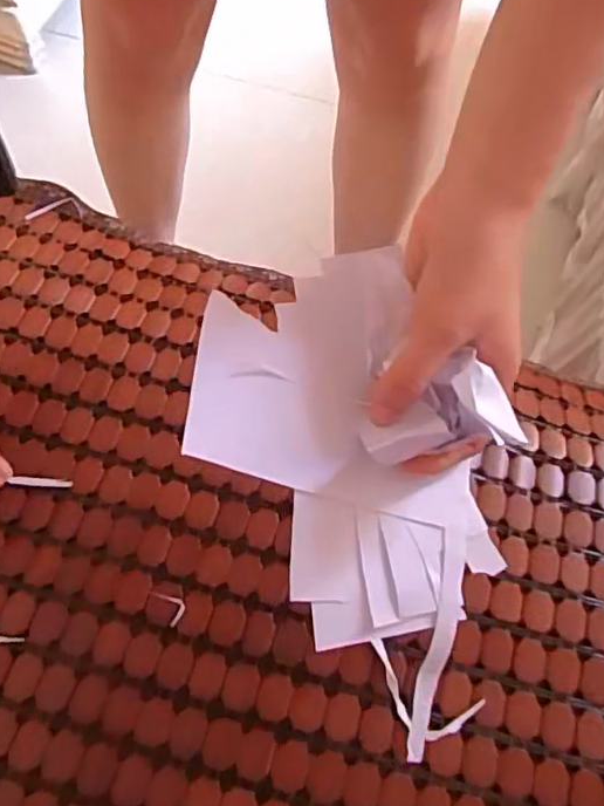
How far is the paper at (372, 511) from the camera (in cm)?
28.4
